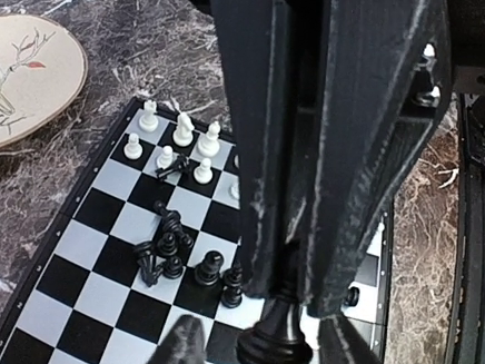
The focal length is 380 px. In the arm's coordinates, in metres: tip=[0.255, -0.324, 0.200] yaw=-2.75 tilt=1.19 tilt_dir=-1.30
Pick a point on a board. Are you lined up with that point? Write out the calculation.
Board: pixel (82, 324)
Where the gripper would land if lowered vertically: (262, 329)
Error right in the picture ≈ -0.077 m
Error up in the picture ≈ 0.029 m
Picture right, in the arm's axes = (cos(yaw), sin(yaw)) = (cos(-2.75), sin(-2.75)) = (-0.924, -0.382)
Picture up, in the arm's axes = (-sin(yaw), cos(yaw)) = (0.382, -0.924)
Move = error right × picture right + error up × picture up = -0.077 × (-0.924, -0.382) + 0.029 × (0.382, -0.924) = (0.082, 0.003) m
New position = tip + move = (0.255, -0.324) + (0.082, 0.003) = (0.337, -0.321) m
Length of the move = √(0.082² + 0.003²) = 0.082 m
Lined up (within 0.02 m)? 0.082 ≥ 0.02, so no
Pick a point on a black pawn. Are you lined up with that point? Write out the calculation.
Black pawn: pixel (207, 274)
Where the gripper would land if lowered vertically: (262, 329)
Error right in the picture ≈ 0.006 m, ignoring height (the point only appears left of the landing spot because of the viewpoint)
Error up in the picture ≈ 0.078 m
Picture right, in the arm's axes = (cos(yaw), sin(yaw)) = (cos(-2.75), sin(-2.75)) = (-0.924, -0.382)
Picture up, in the arm's axes = (-sin(yaw), cos(yaw)) = (0.382, -0.924)
Move = error right × picture right + error up × picture up = 0.006 × (-0.924, -0.382) + 0.078 × (0.382, -0.924) = (0.024, -0.074) m
New position = tip + move = (0.255, -0.324) + (0.024, -0.074) = (0.279, -0.398) m
Length of the move = √(0.024² + (-0.074)²) = 0.078 m
Lined up (within 0.02 m)? 0.078 ≥ 0.02, so no
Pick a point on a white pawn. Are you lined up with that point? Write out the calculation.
White pawn: pixel (147, 121)
Where the gripper would land if lowered vertically: (262, 329)
Error right in the picture ≈ -0.059 m
Error up in the picture ≈ 0.211 m
Picture right, in the arm's axes = (cos(yaw), sin(yaw)) = (cos(-2.75), sin(-2.75)) = (-0.924, -0.382)
Picture up, in the arm's axes = (-sin(yaw), cos(yaw)) = (0.382, -0.924)
Move = error right × picture right + error up × picture up = -0.059 × (-0.924, -0.382) + 0.211 × (0.382, -0.924) = (0.135, -0.172) m
New position = tip + move = (0.255, -0.324) + (0.135, -0.172) = (0.390, -0.496) m
Length of the move = √(0.135² + (-0.172)²) = 0.219 m
Lined up (within 0.02 m)? 0.219 ≥ 0.02, so no
